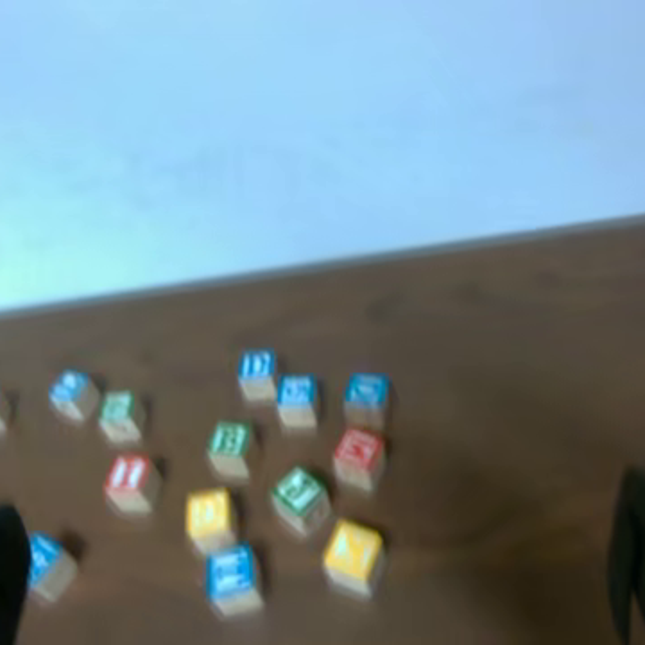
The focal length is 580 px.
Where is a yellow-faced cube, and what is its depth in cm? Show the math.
Position in the image: (208, 502)
Endpoints: (186, 525), (234, 518)
Apparent size = √((234 - 186)² + (525 - 518)²) = 49 px
Physical size ≈ 3.5 cm
Distance = focal length × physical size / apparent size = 580 × 3.5 / 49 = 41.4 cm
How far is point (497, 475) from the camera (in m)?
0.43
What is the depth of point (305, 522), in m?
0.41
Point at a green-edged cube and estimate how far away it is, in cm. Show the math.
Position in the image: (300, 500)
Endpoints: (283, 479), (320, 523)
Apparent size = √((320 - 283)² + (523 - 479)²) = 57 px
Physical size ≈ 4.2 cm
Distance = focal length × physical size / apparent size = 580 × 4.2 / 57 = 42.7 cm
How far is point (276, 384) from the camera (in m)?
0.52
